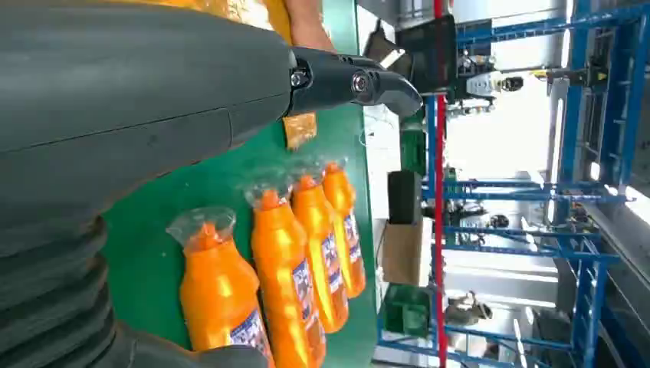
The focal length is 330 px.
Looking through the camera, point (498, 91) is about 3.762 meters away.
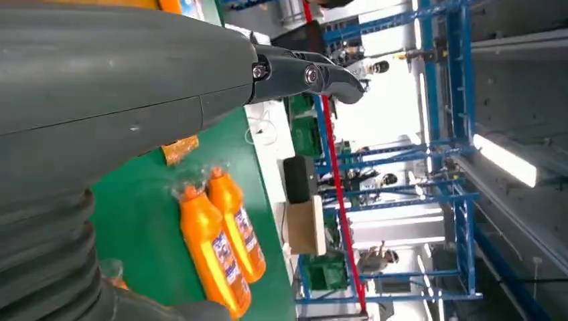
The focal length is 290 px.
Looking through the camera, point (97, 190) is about 0.389 meters away.
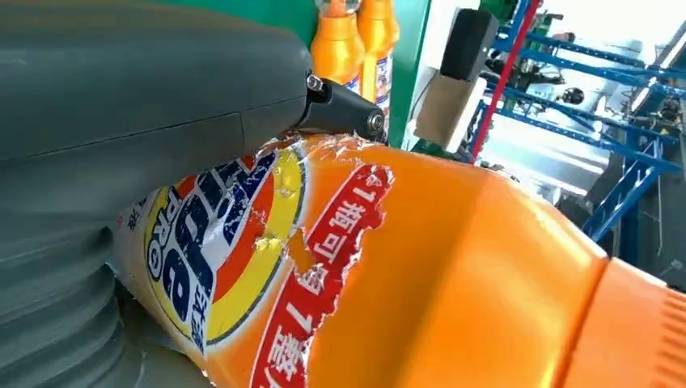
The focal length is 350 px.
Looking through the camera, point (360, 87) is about 0.570 meters away.
